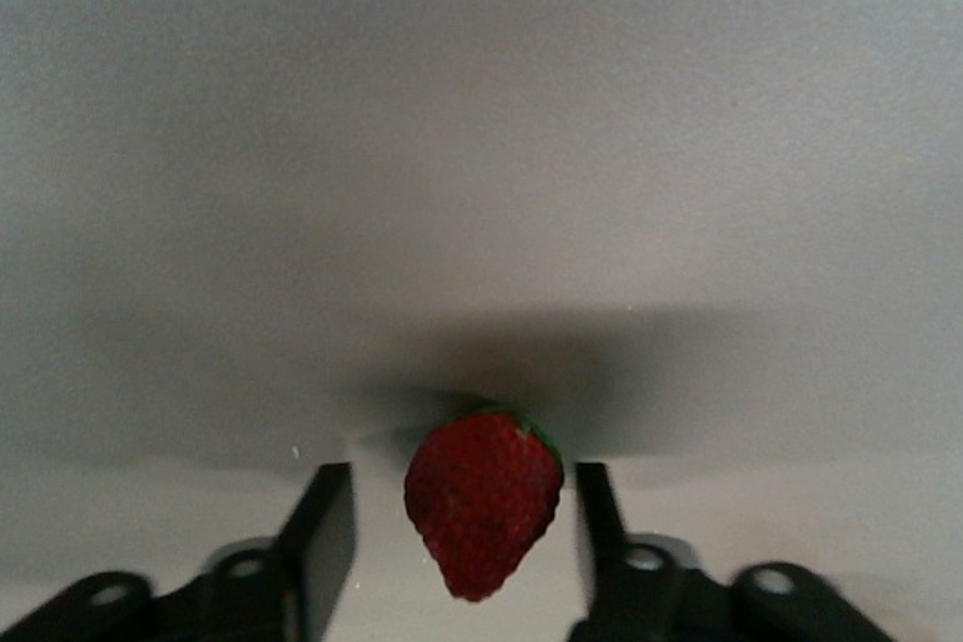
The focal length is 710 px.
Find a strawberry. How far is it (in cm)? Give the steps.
Location: (482, 482)
Edges: (422, 534), (558, 459)
Apparent span = √((558 − 422)² + (534 − 459)²) = 155 px
Actual span ≈ 3.1 cm
Depth = focal length × actual span ÷ apparent span = 710 × 3.1 ÷ 155 = 14.2 cm
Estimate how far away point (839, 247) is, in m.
0.129
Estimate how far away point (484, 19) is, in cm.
10.5
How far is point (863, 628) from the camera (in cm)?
9.5
